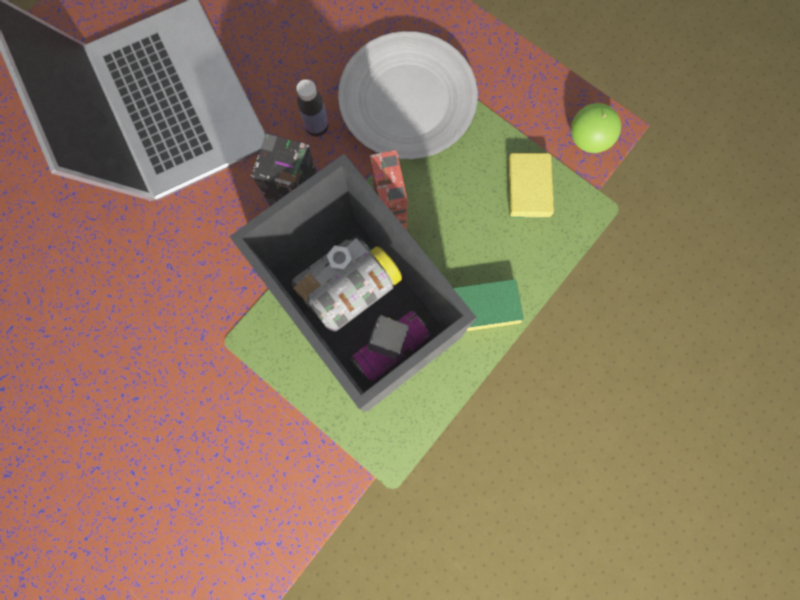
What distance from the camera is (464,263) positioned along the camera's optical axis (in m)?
1.053

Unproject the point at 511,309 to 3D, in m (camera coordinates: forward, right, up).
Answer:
(1.008, 0.187, -0.016)

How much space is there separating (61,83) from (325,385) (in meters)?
0.663

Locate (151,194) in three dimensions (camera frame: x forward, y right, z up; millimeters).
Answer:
(1063, -440, 187)

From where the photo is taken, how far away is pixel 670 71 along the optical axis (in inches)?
82.12

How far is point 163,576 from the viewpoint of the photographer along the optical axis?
95.6 centimetres

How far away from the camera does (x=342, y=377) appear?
796 millimetres

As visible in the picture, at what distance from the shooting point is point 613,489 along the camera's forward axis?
1816 mm

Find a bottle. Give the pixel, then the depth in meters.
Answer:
[312,109], 1.009 meters

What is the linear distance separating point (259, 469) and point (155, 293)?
0.354 metres

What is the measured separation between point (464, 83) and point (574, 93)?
0.684 ft

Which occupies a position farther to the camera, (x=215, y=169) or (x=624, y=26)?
(x=624, y=26)

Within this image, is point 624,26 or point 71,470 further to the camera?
point 624,26

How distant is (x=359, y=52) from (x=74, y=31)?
0.550 metres

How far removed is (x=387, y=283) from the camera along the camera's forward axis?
852mm

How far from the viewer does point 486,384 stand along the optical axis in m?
1.877

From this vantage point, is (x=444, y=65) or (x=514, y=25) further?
(x=514, y=25)

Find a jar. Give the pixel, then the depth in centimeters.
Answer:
[354,288], 83.6 centimeters

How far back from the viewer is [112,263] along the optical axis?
3.463ft
